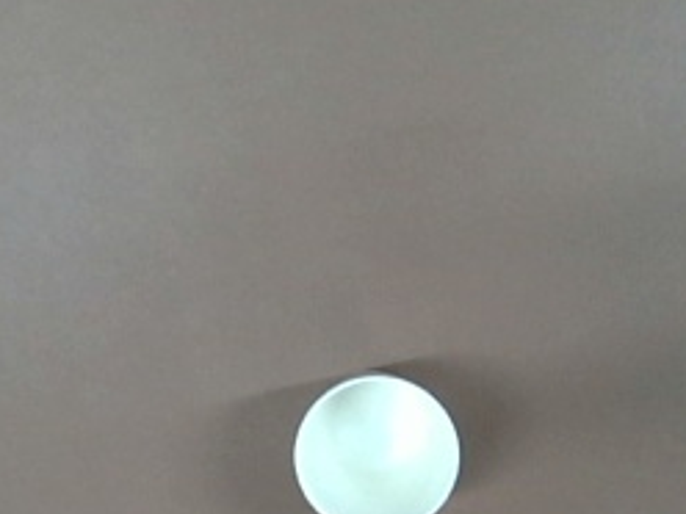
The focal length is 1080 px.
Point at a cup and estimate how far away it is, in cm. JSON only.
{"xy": [377, 446], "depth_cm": 54.6}
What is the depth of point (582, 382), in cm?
58.2
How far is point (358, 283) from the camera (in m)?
0.574
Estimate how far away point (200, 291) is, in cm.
57.5
